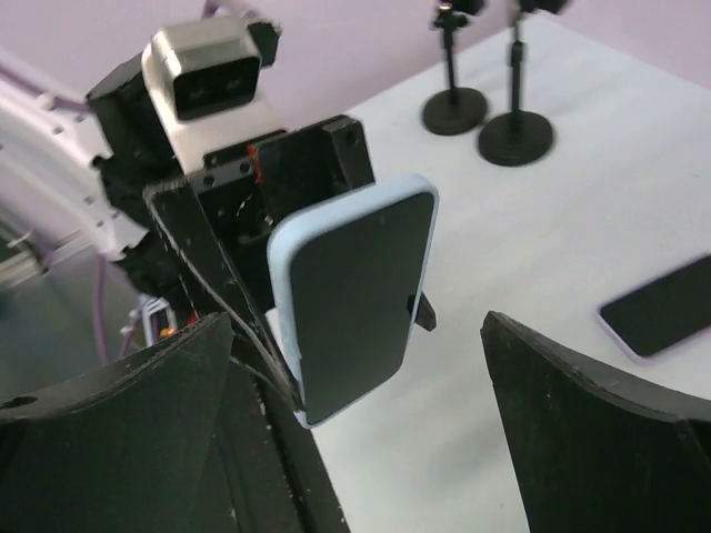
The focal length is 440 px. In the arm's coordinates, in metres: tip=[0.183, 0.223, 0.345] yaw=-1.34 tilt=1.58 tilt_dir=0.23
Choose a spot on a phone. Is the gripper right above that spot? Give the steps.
Phone: pixel (347, 255)
Going straight down, the gripper lands at: (446, 508)
Offset right in the picture: about -0.005 m
Offset up in the picture: about 0.031 m
Picture right, in the arm's axes = (cos(yaw), sin(yaw)) = (cos(-1.34), sin(-1.34)) = (0.229, -0.973)
Picture up, in the arm's axes = (-sin(yaw), cos(yaw)) = (0.973, 0.229)
Move = offset right * picture right + offset up * picture up = -0.005 * (0.229, -0.973) + 0.031 * (0.973, 0.229) = (0.029, 0.012) m
Goal = tip + move = (0.183, 0.223) + (0.029, 0.012) = (0.212, 0.235) m
Distance to move = sqrt(0.029^2 + 0.012^2) = 0.031 m
Lined up (within 0.02 m)? 0.031 >= 0.02, so no
